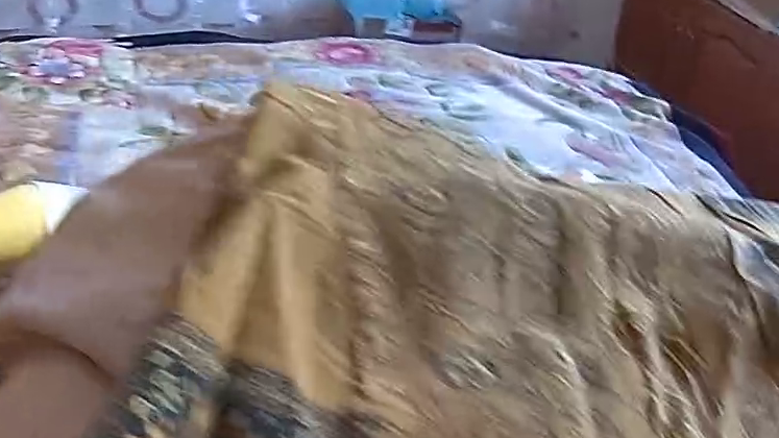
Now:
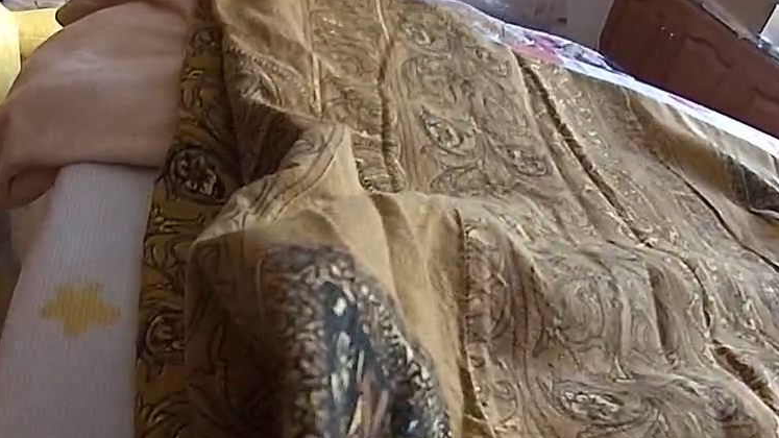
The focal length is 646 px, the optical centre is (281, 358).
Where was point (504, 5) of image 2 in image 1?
[511, 29]
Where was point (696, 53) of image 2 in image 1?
[718, 52]
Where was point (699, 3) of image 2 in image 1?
out of view
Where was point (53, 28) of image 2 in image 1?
[14, 219]
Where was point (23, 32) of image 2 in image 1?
out of view
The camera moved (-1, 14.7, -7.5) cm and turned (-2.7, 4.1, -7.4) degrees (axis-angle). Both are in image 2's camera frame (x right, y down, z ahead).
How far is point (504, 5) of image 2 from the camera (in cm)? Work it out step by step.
Same point in image 1: (511, 29)
Lens distortion: too large to triangulate
Depth by eye ≈ 180.9 cm
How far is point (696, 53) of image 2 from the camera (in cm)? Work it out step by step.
Same point in image 1: (718, 52)
Lens distortion: too large to triangulate
Depth by eye ≈ 146.4 cm
